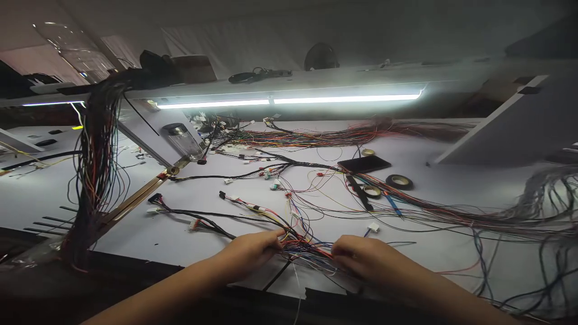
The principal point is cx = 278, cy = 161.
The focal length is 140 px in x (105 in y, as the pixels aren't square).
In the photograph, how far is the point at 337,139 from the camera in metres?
0.659

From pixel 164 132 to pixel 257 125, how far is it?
0.525 m

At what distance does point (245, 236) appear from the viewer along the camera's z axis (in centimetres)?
27.0

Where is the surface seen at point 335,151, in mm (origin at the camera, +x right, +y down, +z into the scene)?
(235, -56, 593)

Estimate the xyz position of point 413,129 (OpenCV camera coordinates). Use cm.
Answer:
(62.7, -19.9, 66.5)

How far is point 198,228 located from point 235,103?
410mm

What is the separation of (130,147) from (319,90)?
103.8 centimetres

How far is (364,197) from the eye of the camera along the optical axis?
400mm

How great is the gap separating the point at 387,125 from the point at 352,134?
0.681ft

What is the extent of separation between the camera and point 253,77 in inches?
12.18

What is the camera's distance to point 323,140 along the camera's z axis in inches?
26.08

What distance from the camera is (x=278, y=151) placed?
0.623 meters

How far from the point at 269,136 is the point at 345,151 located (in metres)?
0.363

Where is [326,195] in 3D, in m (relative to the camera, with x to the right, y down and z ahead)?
(0.138, 0.132, 0.412)

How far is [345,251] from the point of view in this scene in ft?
0.802

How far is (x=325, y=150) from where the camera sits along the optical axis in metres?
0.599

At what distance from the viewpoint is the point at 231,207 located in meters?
0.400
